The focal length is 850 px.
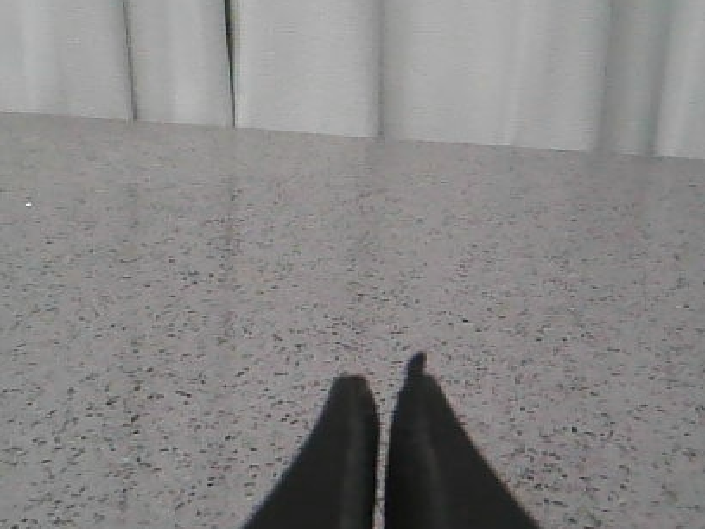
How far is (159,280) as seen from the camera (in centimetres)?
38.9

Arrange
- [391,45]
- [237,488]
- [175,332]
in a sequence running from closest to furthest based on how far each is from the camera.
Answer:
[237,488] → [175,332] → [391,45]

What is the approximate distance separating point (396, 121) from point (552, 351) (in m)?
0.33

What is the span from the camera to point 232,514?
25.3 cm

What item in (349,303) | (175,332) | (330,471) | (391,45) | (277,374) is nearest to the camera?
(330,471)

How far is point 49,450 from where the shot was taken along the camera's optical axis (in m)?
0.28

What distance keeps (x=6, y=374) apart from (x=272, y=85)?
33.8 cm

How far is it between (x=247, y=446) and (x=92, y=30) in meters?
0.42

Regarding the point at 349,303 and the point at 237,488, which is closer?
the point at 237,488

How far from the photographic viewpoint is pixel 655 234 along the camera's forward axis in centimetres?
46.0

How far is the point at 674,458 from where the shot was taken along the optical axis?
0.28 meters

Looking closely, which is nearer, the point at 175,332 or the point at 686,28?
the point at 175,332

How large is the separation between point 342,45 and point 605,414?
36.5 centimetres

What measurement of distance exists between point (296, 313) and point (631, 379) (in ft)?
0.45

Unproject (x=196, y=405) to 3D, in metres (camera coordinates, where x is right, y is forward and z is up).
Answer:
(-0.054, 0.302, -0.048)

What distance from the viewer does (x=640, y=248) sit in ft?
1.45

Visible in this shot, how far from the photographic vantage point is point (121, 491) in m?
0.26

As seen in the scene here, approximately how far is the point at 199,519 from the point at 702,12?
0.48 meters

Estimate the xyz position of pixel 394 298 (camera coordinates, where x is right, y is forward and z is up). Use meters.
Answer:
(0.019, 0.379, -0.015)

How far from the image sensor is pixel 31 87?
632 mm

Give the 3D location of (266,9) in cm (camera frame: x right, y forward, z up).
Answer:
(-5.9, 58.2, 17.7)

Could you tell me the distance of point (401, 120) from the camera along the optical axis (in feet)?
2.07
